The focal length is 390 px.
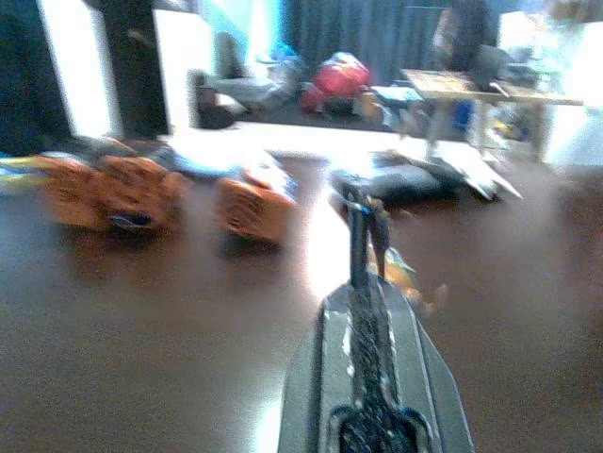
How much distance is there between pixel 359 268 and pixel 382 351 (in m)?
0.03

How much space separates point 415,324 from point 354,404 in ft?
0.08

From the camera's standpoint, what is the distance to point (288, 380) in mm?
76

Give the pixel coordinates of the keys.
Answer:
(378, 247)

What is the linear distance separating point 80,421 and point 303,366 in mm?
218

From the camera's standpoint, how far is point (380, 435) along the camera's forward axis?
2.58 inches

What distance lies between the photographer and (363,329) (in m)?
0.08

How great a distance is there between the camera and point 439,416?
0.216ft

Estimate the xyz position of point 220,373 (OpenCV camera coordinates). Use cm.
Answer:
(-5.7, 10.0, 26.1)

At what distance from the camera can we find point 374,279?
0.10 m

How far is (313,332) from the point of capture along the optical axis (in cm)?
8.8

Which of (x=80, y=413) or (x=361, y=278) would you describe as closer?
(x=361, y=278)

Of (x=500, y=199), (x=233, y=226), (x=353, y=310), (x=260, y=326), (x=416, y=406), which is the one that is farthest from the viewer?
(x=500, y=199)

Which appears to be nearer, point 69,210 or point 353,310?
point 353,310

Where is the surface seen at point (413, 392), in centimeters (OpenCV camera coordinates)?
(2.0, 3.0, 6.9)

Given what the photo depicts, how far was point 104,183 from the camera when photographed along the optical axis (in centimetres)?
38.5

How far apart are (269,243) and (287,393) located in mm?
359

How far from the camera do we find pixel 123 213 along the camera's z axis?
0.40 m
